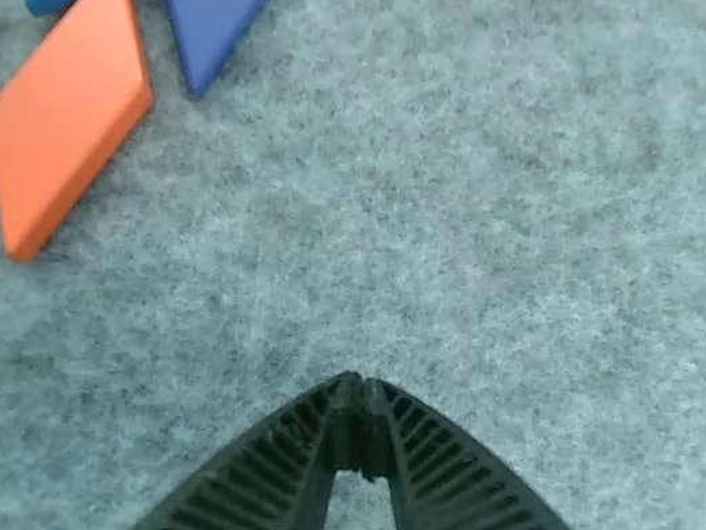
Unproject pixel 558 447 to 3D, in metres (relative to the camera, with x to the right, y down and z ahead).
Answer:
(0.047, 0.042, 0.135)

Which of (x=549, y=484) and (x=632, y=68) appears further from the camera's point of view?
(x=632, y=68)

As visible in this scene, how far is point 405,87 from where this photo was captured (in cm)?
15.3

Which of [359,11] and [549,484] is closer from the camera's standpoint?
[549,484]

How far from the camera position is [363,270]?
143 mm

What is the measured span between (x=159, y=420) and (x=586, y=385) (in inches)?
3.78

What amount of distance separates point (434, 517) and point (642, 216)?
0.10 m

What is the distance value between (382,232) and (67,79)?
79mm

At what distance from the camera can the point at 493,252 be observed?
144 mm

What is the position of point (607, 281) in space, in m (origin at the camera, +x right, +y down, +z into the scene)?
(0.061, 0.004, 0.143)

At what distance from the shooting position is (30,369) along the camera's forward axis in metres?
0.14

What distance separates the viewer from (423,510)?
3.45 inches

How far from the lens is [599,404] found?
0.450 feet

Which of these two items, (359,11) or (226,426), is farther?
(359,11)

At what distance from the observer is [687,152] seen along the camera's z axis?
14.9 cm

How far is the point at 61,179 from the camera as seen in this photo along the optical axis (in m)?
0.14

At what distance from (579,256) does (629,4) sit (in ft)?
0.23

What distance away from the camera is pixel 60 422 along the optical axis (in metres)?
0.14

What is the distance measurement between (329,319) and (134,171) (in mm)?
57

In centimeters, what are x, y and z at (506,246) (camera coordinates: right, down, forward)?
(3.7, -0.5, 14.5)

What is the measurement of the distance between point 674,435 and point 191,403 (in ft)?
0.36
